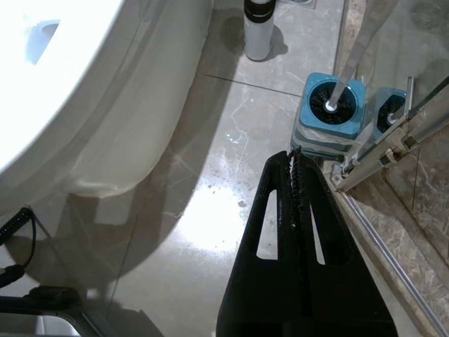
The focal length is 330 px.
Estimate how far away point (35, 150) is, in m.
0.279
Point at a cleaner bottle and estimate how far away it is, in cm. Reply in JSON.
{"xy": [254, 33], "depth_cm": 63.3}
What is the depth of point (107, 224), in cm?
62.4
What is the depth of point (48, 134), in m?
0.280
